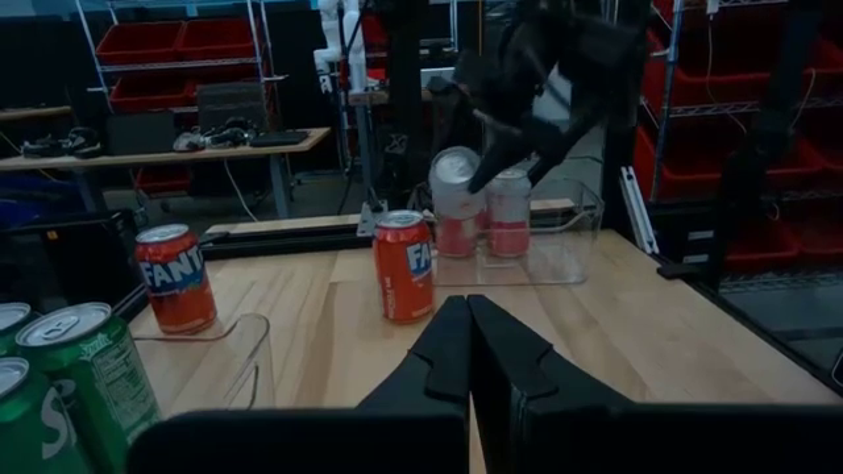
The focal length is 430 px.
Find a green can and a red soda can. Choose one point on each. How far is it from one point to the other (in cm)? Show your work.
Green can: pixel (40, 443), depth ≈ 25.1 cm
Red soda can: pixel (507, 190), depth ≈ 56.6 cm
Gap across the image ≈ 38.6 cm
Depth gap = 56.6 − 25.1 = 31.5 cm
Total distance = √(gap across the image² + depth gap²) = √(38.6² + 31.5²) = 49.8 cm
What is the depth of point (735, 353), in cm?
41.7
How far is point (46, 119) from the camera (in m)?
3.214
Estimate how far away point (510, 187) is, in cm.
56.5
